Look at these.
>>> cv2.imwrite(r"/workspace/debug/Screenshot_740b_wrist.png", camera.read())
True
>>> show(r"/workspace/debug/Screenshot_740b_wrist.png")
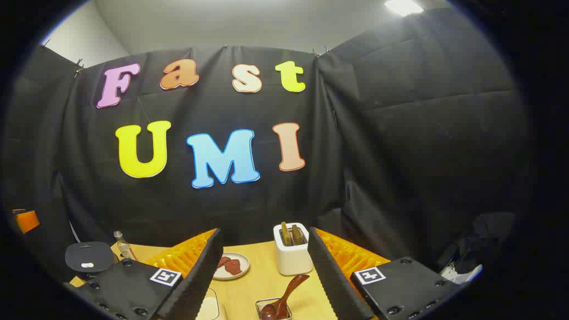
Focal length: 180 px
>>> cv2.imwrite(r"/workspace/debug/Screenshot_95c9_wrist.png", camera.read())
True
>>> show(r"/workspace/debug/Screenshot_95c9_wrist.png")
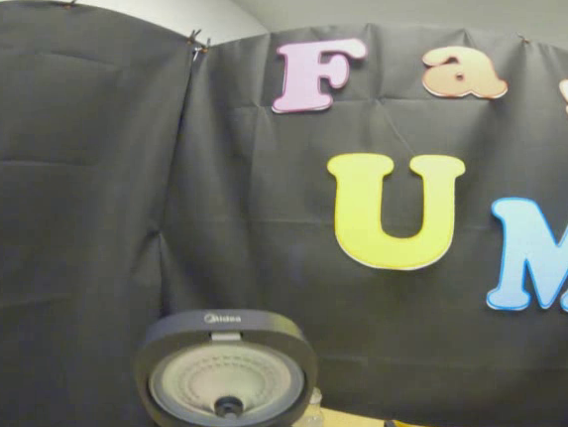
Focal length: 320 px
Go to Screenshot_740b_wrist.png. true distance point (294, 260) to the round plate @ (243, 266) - 23 cm.
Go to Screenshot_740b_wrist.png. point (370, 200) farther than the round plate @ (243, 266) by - 40 cm.
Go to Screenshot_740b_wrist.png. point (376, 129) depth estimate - 95 cm.
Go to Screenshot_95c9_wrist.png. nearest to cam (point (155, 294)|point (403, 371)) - Point (403, 371).
